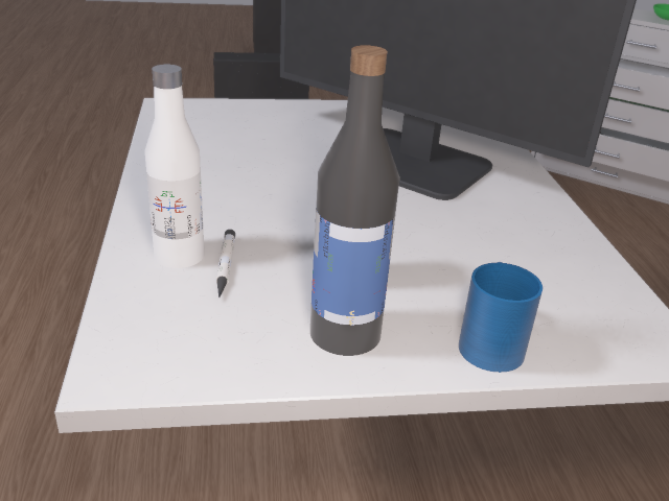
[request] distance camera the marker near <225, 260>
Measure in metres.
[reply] 0.826 m
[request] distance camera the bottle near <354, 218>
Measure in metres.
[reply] 0.630 m
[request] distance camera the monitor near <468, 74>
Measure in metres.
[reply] 0.999 m
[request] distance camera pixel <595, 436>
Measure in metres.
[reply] 1.663 m
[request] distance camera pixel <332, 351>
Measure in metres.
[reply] 0.714 m
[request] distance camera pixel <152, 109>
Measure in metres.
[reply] 1.260 m
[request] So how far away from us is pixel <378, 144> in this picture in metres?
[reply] 0.616 m
